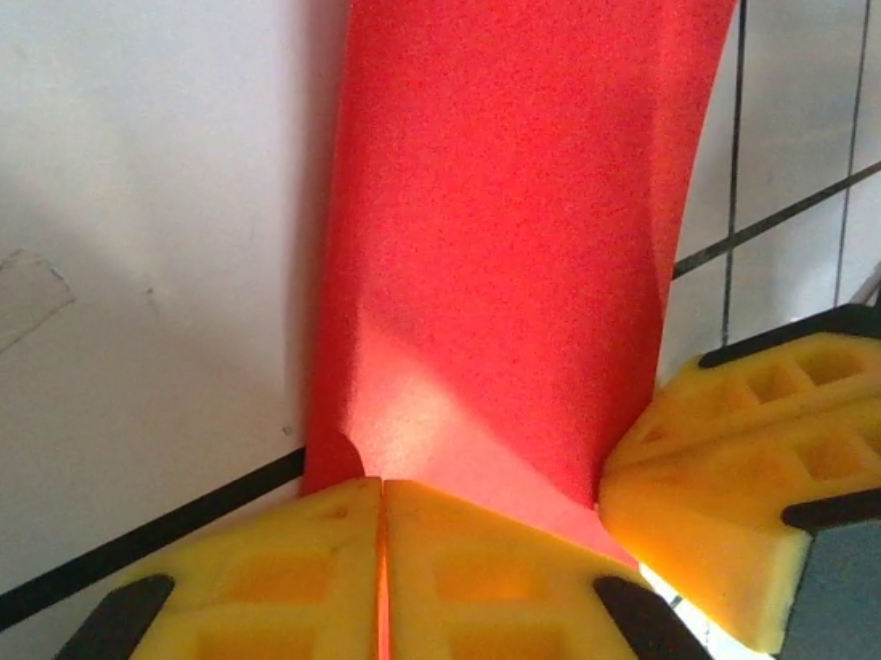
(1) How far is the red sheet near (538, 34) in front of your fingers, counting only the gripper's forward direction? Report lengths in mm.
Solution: ~36mm
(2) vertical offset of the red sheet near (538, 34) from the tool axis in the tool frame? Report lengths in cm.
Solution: Up by 6.3cm
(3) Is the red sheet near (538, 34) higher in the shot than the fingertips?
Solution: Yes
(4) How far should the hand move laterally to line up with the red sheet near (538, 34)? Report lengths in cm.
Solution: Right by 2.5cm
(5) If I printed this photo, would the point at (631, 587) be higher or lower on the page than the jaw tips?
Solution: Lower
